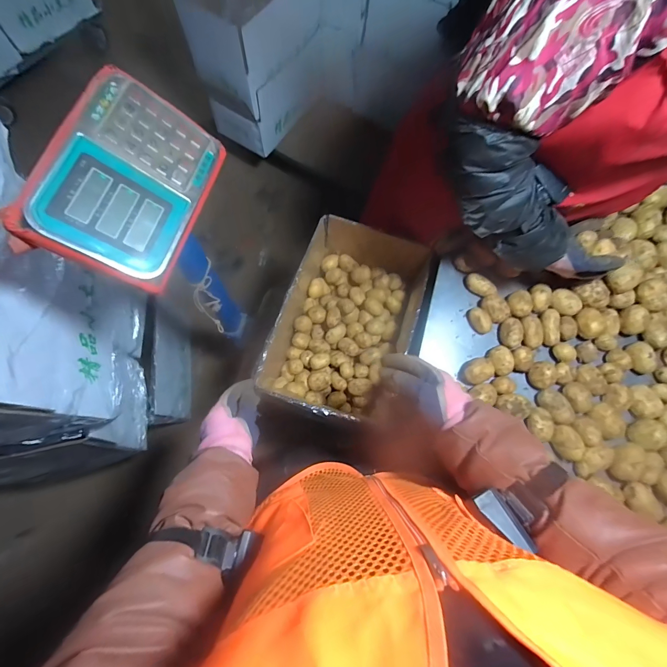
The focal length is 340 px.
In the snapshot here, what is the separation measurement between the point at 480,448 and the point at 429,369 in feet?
0.39

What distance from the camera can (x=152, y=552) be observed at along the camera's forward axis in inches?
13.05

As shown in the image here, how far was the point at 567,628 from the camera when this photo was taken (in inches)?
6.86

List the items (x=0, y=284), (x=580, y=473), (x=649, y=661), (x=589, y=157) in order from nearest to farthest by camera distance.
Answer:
(x=649, y=661), (x=589, y=157), (x=0, y=284), (x=580, y=473)

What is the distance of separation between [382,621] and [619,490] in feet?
1.79

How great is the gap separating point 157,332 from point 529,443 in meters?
1.03

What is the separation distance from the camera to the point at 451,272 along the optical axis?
26.59 inches

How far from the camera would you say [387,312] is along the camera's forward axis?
82.4 cm

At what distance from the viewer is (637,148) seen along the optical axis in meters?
0.40

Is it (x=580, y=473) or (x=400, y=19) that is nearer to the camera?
(x=580, y=473)

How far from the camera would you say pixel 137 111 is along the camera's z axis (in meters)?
0.43

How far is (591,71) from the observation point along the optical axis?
0.34m

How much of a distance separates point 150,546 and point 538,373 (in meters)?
0.60

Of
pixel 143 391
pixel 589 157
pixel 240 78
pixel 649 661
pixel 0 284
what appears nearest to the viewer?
pixel 649 661

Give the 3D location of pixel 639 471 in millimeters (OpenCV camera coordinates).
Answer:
(480, 217, 538)

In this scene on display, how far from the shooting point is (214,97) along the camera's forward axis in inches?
48.51

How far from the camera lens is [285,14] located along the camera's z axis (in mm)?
1064

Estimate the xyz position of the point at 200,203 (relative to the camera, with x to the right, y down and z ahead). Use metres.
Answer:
(-0.183, -0.179, 0.471)

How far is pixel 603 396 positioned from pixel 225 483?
0.62 m

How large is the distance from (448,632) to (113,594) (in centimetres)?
28.2

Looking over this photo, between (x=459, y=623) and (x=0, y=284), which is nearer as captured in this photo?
(x=459, y=623)

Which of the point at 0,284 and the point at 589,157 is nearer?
the point at 589,157

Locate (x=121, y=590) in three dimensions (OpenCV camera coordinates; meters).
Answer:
(-0.183, 0.222, 0.296)
